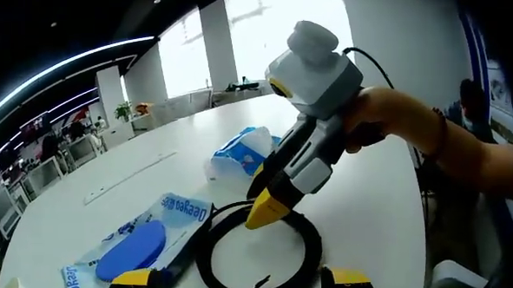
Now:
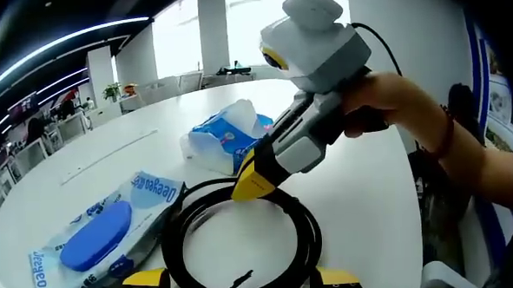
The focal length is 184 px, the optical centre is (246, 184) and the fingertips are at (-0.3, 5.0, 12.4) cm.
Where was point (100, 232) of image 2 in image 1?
[136, 249]
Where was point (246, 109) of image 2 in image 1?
[263, 134]
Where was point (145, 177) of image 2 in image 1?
[174, 198]
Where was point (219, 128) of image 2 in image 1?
[238, 152]
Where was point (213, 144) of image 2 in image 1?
[234, 167]
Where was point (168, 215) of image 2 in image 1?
[201, 233]
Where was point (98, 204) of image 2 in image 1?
[129, 223]
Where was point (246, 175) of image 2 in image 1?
[263, 201]
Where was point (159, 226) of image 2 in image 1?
[193, 243]
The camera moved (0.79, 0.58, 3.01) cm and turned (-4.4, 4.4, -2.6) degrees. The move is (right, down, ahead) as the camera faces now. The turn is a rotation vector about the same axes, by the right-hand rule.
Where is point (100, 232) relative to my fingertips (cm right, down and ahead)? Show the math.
In image 1: (136, 249)
Lens distortion: too large to triangulate
Depth by eye ≈ 14.1 cm
Right of the camera ≈ -15.1 cm
Down from the camera ≈ 5.0 cm
Offset = (right, down, depth) − fingertips = (-15.1, 5.0, 14.1) − (-0.3, 5.0, 12.4) = (-14.8, 0.0, 1.7) cm
Would closing now pinch that exact spot? no
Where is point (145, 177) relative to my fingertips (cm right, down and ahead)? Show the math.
In image 1: (174, 198)
Lens distortion: too large to triangulate
Depth by eye ≈ 21.1 cm
Right of the camera ≈ -13.0 cm
Down from the camera ≈ -0.9 cm
Offset = (right, down, depth) − fingertips = (-13.0, -0.9, 21.1) − (-0.3, 5.0, 12.4) = (-12.7, -5.9, 8.7) cm
Would closing now pinch that exact spot? no
